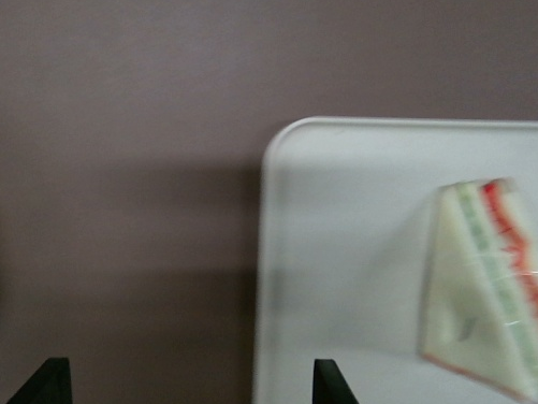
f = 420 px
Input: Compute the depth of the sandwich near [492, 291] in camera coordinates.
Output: 262 mm
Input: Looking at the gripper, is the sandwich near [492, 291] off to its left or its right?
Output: Right
